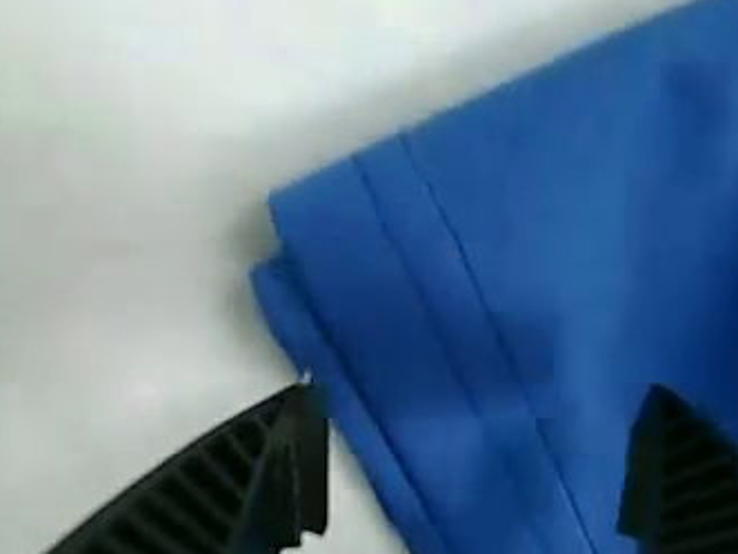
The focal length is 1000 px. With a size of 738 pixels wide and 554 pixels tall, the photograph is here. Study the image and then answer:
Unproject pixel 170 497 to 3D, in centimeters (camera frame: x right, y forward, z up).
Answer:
(-2.1, 10.7, -2.3)

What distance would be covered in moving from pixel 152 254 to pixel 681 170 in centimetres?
7.2

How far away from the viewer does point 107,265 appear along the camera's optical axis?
14.0cm

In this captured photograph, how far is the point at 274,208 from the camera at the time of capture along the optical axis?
0.132m

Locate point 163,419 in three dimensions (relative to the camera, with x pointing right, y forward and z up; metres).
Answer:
(-0.030, 0.149, -0.021)

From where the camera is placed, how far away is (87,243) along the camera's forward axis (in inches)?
5.45

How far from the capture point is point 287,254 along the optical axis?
0.449 feet

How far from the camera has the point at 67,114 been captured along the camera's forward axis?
132 millimetres

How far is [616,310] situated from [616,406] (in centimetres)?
1.5

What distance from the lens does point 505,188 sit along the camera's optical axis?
0.131 m

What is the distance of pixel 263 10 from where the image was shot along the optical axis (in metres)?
0.127

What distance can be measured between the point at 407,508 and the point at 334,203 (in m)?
0.050

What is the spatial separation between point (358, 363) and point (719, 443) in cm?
5.0

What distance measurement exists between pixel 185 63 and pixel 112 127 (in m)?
0.013

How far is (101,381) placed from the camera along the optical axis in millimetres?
147

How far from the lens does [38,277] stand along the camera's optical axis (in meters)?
0.140

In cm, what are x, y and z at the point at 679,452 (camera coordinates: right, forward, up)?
(3.5, 11.3, -2.0)

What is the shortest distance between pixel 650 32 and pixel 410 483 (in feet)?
0.237
